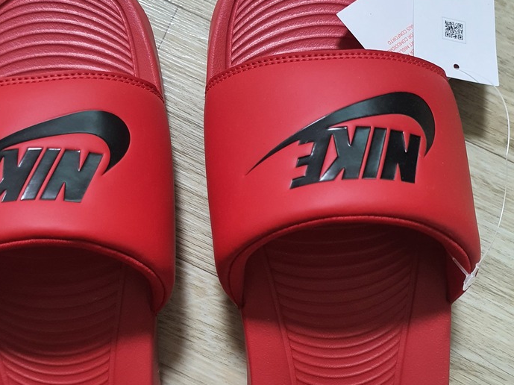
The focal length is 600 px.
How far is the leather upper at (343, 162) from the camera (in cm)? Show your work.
Edge pixels: (207, 180), (471, 180)
True size ≈ 11.6 cm
Size in pixels = 471 - 207 = 264 px
Depth = focal length × true size / size in pixels = 600 × 11.6 / 264 = 26.4 cm
